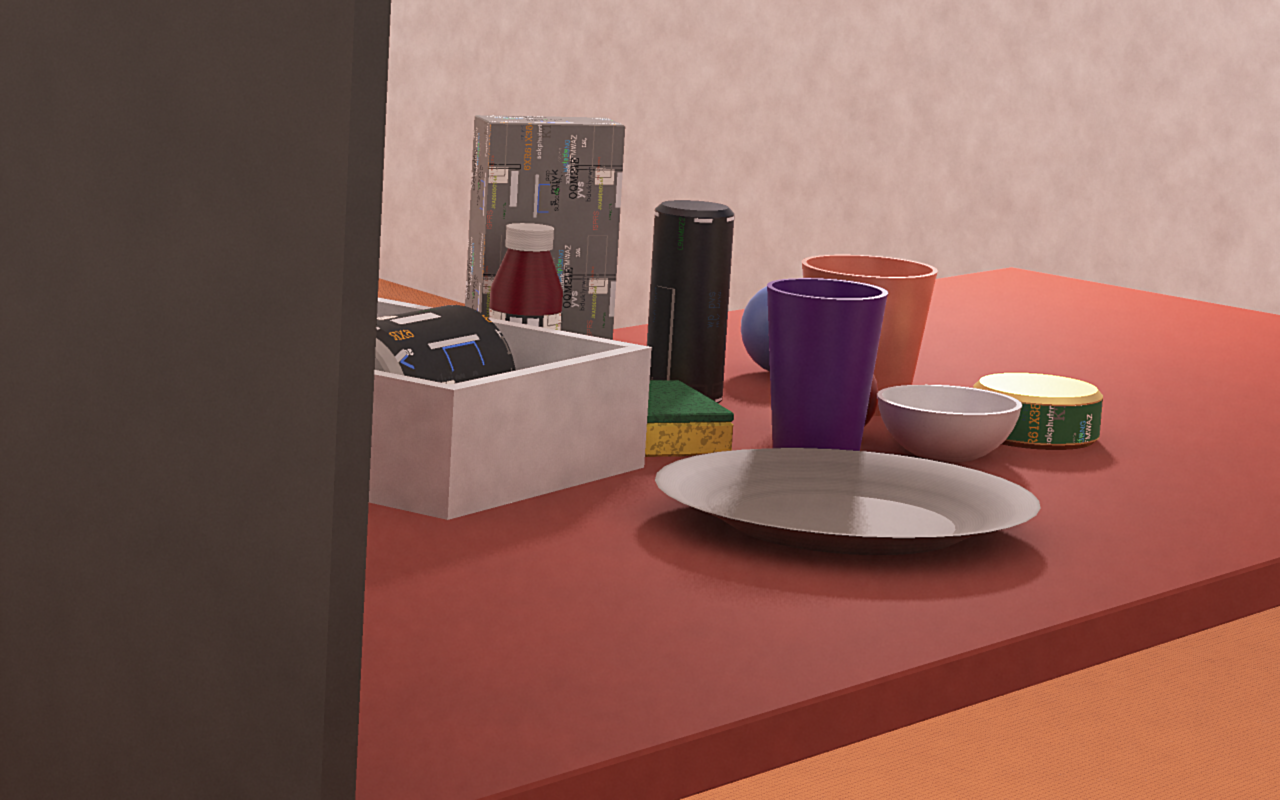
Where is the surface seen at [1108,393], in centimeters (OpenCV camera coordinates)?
(33.1, -0.5, 245.4)

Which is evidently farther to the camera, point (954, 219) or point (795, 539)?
point (954, 219)

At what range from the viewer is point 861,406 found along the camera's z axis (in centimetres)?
214.0

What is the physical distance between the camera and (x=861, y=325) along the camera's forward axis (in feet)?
6.947

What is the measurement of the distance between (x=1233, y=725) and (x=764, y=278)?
2143 millimetres

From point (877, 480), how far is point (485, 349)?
9.78 inches

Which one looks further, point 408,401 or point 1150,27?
point 1150,27

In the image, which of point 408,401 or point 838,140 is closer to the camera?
point 408,401

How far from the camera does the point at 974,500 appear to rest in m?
2.039

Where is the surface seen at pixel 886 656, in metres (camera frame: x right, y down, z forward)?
(0.123, 0.128, 1.736)

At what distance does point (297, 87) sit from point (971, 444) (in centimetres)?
91.4

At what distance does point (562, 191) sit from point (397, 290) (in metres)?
5.160

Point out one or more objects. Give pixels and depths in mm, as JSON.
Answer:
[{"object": "can", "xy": [690, 294], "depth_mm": 2289}]

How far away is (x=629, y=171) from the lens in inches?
267.40

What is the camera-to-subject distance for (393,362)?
2030 millimetres

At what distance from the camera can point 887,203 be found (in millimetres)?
6207

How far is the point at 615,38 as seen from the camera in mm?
6795

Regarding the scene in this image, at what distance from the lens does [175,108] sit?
1.388 m
